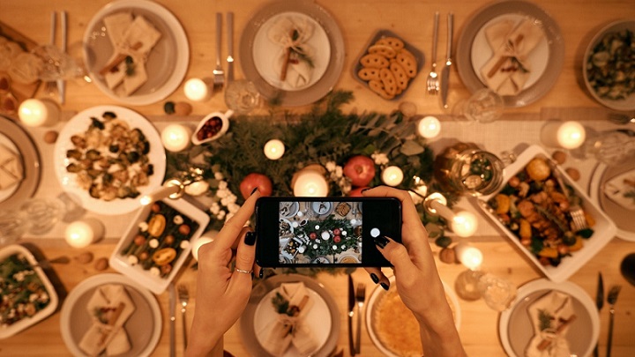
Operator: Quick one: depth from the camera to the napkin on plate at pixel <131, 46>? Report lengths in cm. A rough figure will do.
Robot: Roughly 104 centimeters.
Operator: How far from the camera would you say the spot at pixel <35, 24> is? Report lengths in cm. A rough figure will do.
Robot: Around 105 centimeters.
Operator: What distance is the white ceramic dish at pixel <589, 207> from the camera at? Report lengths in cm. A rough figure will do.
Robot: Its depth is about 101 centimeters.
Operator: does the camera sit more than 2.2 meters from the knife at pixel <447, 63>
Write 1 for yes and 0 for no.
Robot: 0
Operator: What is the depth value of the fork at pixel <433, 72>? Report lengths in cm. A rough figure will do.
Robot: It's about 105 centimeters away.
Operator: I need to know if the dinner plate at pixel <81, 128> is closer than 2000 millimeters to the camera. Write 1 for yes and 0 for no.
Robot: 1
